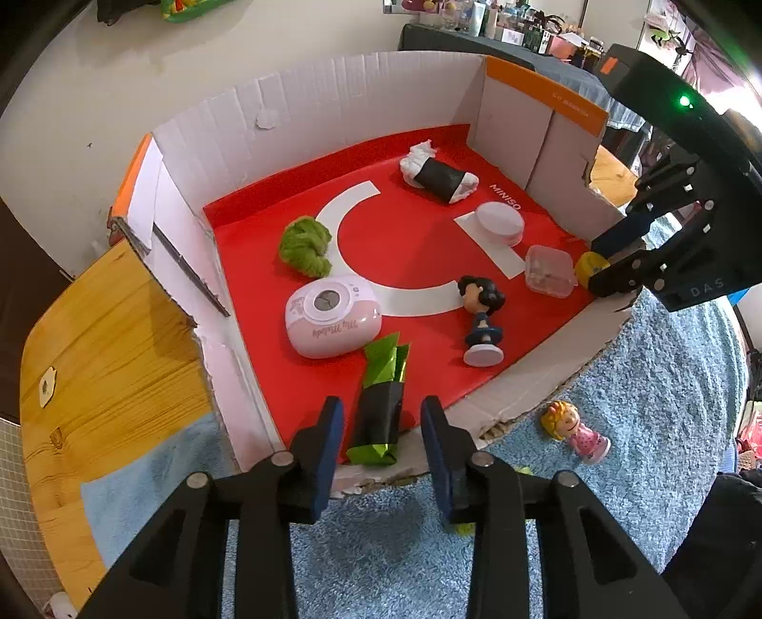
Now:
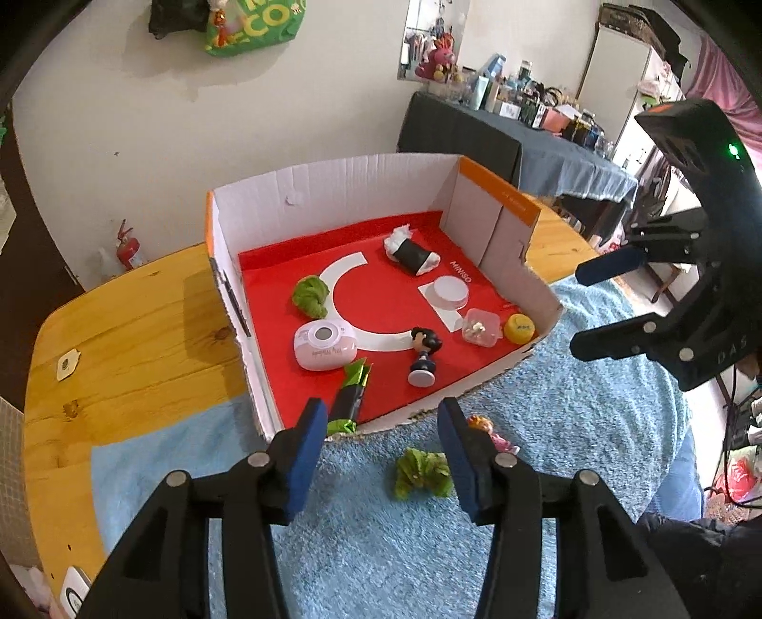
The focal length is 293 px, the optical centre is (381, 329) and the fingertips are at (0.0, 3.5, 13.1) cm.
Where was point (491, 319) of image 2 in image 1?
[561, 259]
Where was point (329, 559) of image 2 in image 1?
[371, 611]
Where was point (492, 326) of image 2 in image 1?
[564, 269]
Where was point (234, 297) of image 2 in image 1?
[191, 270]
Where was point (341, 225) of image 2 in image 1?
[339, 149]
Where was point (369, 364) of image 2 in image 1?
[405, 344]
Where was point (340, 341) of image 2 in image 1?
[353, 309]
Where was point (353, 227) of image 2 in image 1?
[355, 150]
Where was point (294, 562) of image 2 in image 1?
[326, 617]
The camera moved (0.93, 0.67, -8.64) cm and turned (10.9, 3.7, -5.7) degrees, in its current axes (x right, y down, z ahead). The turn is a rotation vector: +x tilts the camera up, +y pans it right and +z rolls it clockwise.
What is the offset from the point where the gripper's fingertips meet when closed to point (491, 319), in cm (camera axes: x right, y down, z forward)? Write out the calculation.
In image 1: (561, 259)
Lens distortion: too large to triangulate
Depth ≈ 26.8 cm
Right of the camera ≈ 10.6 cm
Down from the camera ≈ -0.9 cm
From the fingertips = (right, down, depth) - fingertips = (10.6, -0.9, 26.8) - (0.0, 3.5, 13.1) = (10.6, -4.4, 13.7) cm
If I closed now, would that point be between the fingertips? no
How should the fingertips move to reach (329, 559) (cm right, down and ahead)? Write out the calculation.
In image 1: (371, 611)
Lens distortion: too large to triangulate
Depth ≈ 15.8 cm
Right of the camera ≈ -3.7 cm
Down from the camera ≈ 16.4 cm
From the fingertips = (right, down, depth) - fingertips = (-3.7, 16.4, 15.8) - (0.0, 3.5, 13.1) = (-3.7, 12.9, 2.7) cm
If I closed now, would that point be between the fingertips? no
